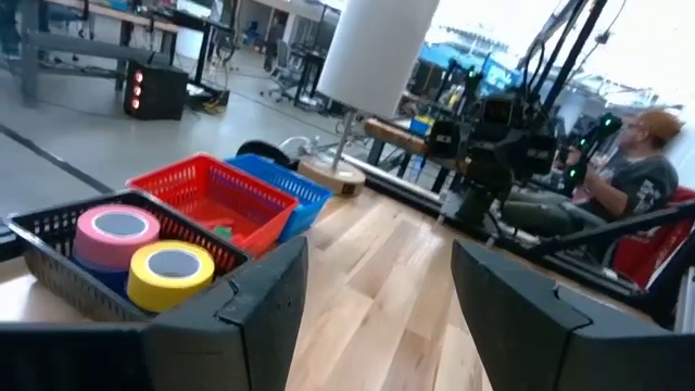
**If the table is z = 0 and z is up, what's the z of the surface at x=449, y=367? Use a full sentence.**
Relative to the table, the height of the surface at x=449, y=367 is 0 mm.

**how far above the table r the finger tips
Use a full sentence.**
The fingertips are 191 mm off the table.

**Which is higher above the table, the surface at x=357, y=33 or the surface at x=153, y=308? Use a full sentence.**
Of the surface at x=357, y=33 and the surface at x=153, y=308, the surface at x=357, y=33 is higher.

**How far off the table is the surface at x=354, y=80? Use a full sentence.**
Measured up from the table, the surface at x=354, y=80 is at 212 mm.

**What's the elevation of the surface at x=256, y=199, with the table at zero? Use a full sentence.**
Relative to the table, the height of the surface at x=256, y=199 is 55 mm.

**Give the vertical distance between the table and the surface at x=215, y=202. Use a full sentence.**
Relative to the table, the height of the surface at x=215, y=202 is 24 mm.

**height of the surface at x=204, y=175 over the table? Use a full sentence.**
The surface at x=204, y=175 is 55 mm above the table.

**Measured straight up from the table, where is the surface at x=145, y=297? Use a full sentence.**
Relative to the table, the height of the surface at x=145, y=297 is 48 mm.

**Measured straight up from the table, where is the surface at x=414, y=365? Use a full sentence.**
Relative to the table, the height of the surface at x=414, y=365 is 0 mm.

